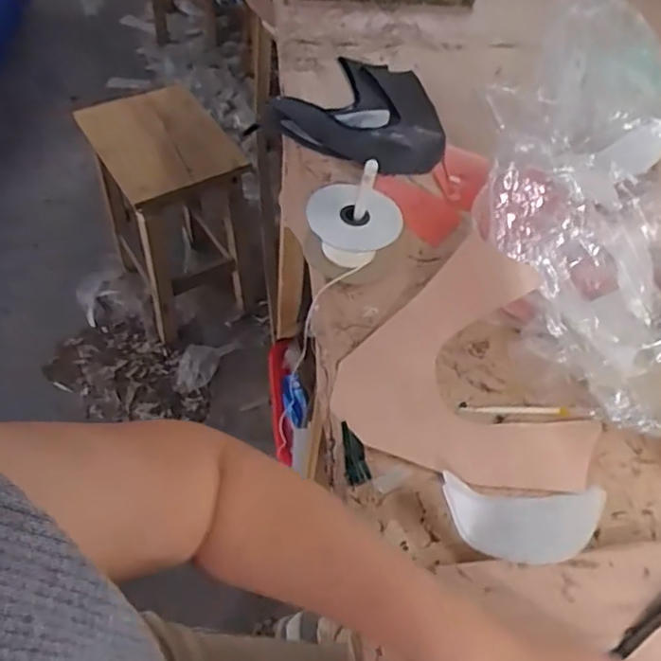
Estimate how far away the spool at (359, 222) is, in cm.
60.3
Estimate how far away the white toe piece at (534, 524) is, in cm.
47.4
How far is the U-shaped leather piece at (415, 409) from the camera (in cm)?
49.7
